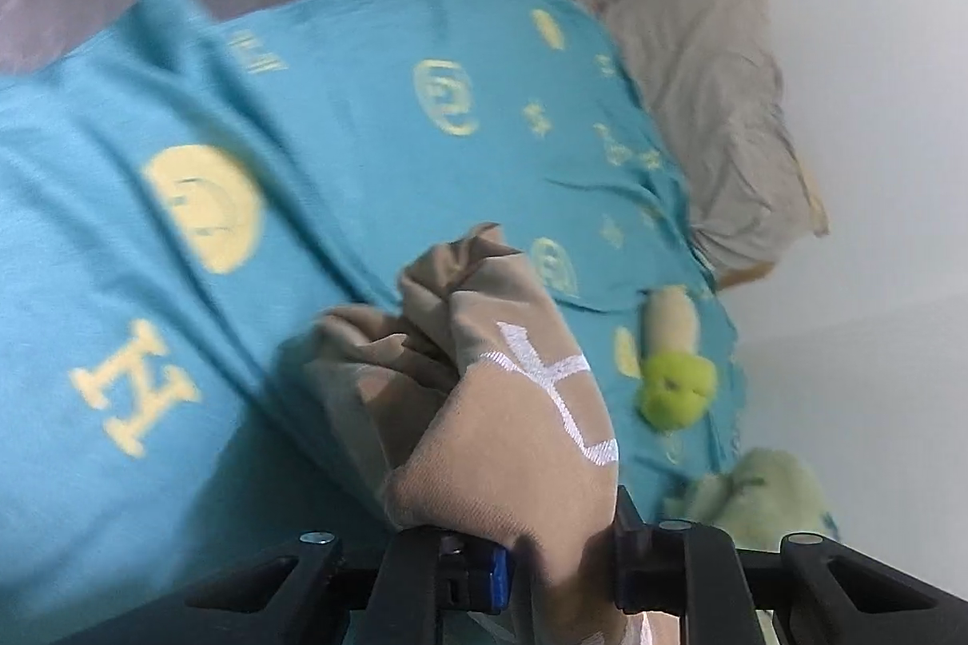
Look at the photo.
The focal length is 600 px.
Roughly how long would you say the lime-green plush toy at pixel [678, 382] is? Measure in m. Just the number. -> 0.202
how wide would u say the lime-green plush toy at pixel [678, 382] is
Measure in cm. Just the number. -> 8.9
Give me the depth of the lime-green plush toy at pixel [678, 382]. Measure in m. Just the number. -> 0.756
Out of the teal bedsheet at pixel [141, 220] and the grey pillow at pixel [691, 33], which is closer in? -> teal bedsheet
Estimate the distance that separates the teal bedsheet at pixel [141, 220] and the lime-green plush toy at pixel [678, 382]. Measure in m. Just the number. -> 0.647
